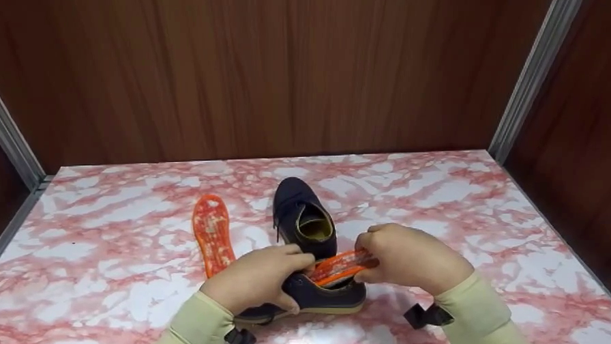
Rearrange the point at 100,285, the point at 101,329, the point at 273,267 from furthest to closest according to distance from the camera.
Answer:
1. the point at 100,285
2. the point at 101,329
3. the point at 273,267

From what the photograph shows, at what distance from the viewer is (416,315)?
46.3 centimetres

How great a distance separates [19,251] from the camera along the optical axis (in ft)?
2.193

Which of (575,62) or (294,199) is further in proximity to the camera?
(575,62)

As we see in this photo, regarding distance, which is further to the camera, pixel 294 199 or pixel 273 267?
pixel 294 199

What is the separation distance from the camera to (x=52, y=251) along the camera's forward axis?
2.199 ft

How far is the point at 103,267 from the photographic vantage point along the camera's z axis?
2.125 ft

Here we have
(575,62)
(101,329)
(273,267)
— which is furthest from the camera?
(575,62)

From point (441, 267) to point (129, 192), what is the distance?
2.255 ft

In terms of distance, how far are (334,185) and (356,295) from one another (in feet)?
1.088

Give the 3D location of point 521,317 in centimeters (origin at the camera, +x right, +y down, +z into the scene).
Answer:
(35.8, 24.1, 58.5)

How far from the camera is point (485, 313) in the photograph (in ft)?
1.330

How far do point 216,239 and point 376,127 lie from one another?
49.2 centimetres

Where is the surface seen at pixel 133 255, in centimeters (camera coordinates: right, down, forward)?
(-33.0, 15.9, 67.2)

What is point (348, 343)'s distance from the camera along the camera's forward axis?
543mm

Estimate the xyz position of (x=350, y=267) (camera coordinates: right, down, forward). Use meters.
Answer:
(0.070, 0.149, 0.550)

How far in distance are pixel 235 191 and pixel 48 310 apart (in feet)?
1.346

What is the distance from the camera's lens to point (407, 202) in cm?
80.8

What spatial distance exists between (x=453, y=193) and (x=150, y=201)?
688 millimetres

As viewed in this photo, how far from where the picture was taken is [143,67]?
0.773 metres

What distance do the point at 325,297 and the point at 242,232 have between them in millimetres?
253

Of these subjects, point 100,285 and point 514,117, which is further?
point 514,117

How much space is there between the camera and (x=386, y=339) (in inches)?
21.71
